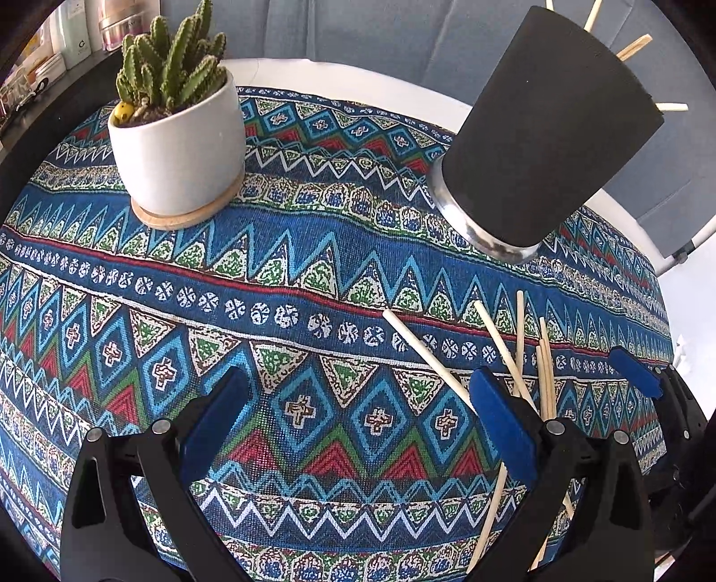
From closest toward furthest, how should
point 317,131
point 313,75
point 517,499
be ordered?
point 517,499 < point 317,131 < point 313,75

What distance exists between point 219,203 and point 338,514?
17.6 cm

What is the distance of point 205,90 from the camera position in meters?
0.086

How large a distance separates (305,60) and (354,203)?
26.7 centimetres

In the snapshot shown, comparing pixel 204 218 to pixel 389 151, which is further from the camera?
pixel 389 151

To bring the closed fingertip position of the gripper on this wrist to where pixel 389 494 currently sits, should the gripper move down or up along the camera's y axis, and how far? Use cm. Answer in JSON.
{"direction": "down", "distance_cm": 6.3}

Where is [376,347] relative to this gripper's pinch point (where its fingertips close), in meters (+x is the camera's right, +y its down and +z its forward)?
(0.010, -0.007, 0.005)

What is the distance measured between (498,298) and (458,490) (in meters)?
0.122

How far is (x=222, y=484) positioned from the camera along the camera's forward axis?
9.2 cm

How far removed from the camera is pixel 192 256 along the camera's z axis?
0.131 m

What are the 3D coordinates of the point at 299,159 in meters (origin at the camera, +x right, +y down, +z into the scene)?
(-0.041, -0.093, 0.176)

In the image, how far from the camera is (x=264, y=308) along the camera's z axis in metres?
0.131

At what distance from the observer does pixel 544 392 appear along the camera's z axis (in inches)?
5.60

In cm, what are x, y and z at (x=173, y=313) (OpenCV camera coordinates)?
(-9.4, 1.1, 11.8)

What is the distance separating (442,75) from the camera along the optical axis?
255mm

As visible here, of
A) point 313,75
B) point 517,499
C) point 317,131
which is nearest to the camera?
point 517,499

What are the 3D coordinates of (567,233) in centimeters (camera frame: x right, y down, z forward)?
(22.8, -6.3, 23.0)

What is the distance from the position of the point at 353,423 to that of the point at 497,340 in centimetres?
9.8

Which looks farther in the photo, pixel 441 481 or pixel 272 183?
pixel 272 183

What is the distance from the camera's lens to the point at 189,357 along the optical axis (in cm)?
11.2

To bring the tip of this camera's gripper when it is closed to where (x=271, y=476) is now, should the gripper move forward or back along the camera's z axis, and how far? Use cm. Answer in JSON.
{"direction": "back", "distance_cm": 3.2}

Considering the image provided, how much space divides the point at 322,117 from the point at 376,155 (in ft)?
0.219

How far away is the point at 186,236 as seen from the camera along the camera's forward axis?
137 millimetres

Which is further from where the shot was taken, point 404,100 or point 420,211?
point 404,100

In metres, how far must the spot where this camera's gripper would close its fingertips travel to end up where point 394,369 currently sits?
0.020

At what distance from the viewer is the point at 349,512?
9.8 centimetres

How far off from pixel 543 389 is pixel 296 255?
0.177 meters
